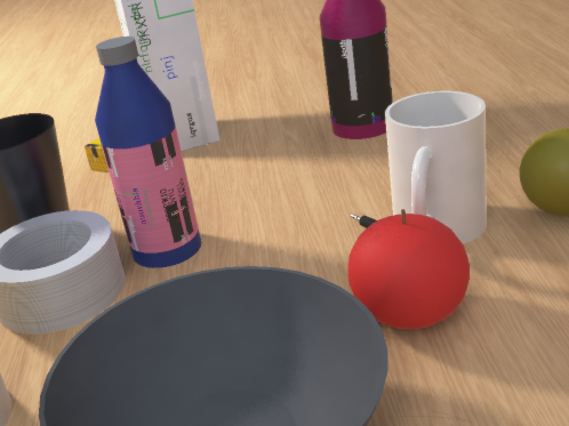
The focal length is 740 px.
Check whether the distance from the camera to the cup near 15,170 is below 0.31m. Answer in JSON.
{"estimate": false}
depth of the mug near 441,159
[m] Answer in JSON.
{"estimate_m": 0.548}
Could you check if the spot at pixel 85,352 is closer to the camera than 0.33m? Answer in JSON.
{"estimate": false}
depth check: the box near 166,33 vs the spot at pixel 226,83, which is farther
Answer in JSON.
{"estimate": "spot at pixel 226,83"}
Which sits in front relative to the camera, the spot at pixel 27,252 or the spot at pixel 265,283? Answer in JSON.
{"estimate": "spot at pixel 265,283"}
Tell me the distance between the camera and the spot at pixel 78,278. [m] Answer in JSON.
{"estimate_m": 0.545}
